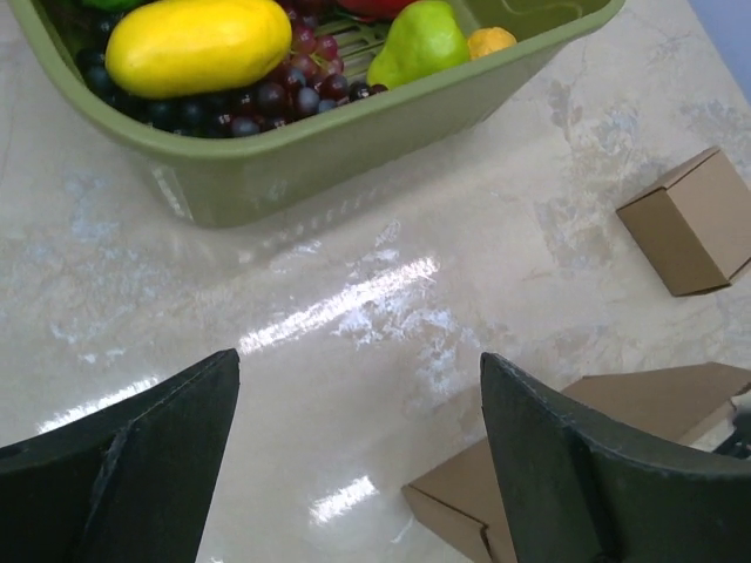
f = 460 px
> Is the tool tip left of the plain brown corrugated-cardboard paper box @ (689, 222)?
yes
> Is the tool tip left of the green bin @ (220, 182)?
no
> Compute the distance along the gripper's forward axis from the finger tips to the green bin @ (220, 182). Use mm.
The green bin @ (220, 182): 130 mm.
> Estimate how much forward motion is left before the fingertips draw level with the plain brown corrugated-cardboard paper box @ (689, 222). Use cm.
Estimated 24.5 cm.
